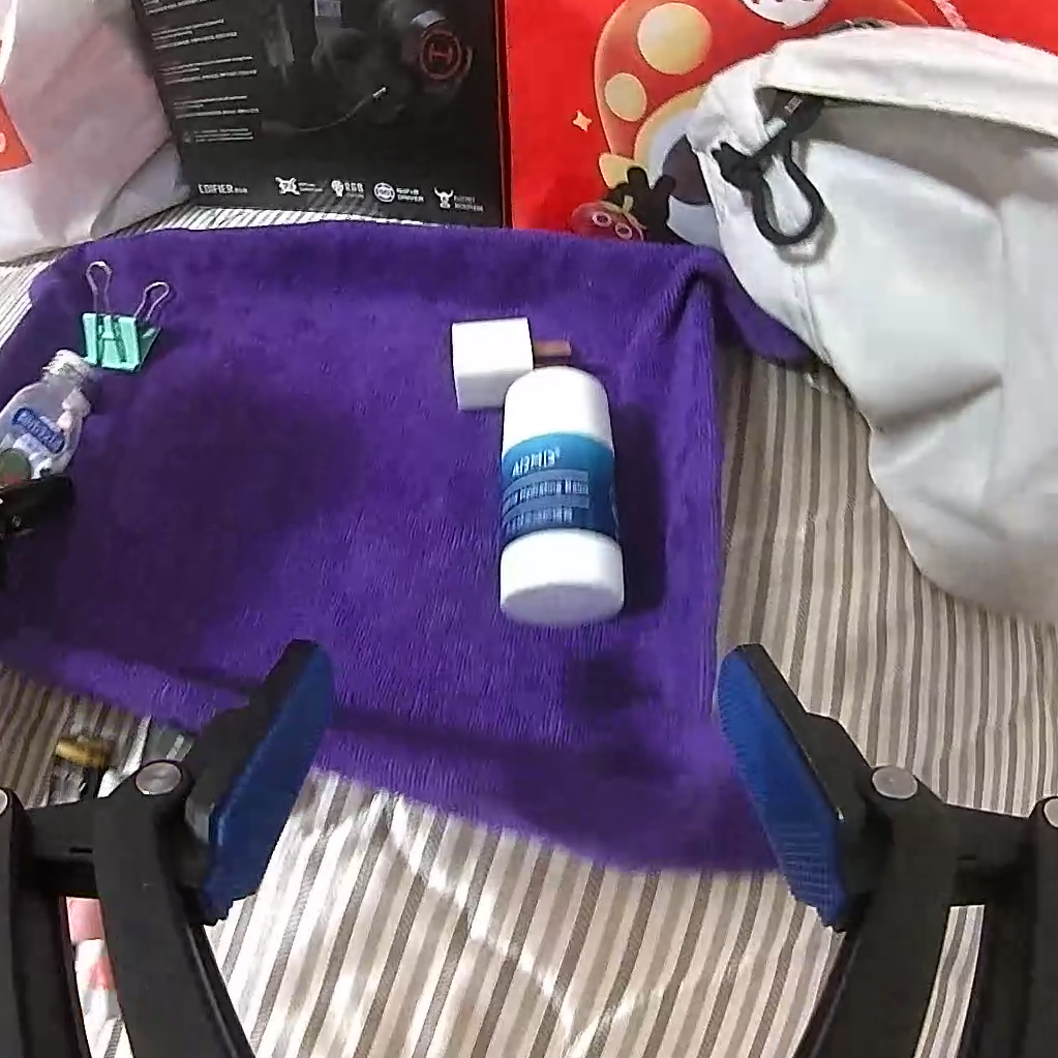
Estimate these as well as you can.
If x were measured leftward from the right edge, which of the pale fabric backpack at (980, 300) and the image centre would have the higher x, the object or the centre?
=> The centre.
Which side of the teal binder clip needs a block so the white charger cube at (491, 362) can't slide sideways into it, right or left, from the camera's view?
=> Right.
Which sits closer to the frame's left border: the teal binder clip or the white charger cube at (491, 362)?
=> The teal binder clip.
